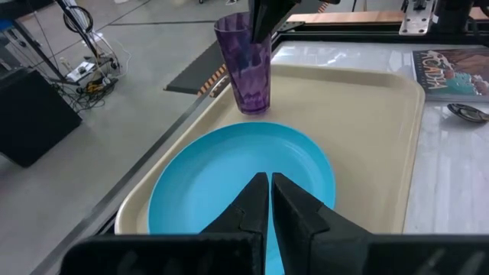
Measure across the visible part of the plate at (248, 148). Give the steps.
Physical size ~ 25.5 cm
Opposite edges: (153, 189), (327, 158)
Size in pixels = sqrt((327 - 153)**2 + (189 - 158)**2) = 177 px
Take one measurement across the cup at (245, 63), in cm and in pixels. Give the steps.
Physical size ~ 7.4 cm
Opposite edges: (227, 69), (271, 56)
Size in pixels = sqrt((271 - 227)**2 + (69 - 56)**2) = 46 px
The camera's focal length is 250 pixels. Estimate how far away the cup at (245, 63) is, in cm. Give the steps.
Depth = focal length * physical size / size in pixels = 250 * 7.4 / 46 = 40.2 cm
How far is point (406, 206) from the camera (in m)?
0.296
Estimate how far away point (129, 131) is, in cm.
212.4
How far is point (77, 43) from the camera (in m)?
3.606
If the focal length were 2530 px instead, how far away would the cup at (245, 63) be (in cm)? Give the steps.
Depth = focal length * physical size / size in pixels = 2530 * 7.4 / 46 = 407.0 cm
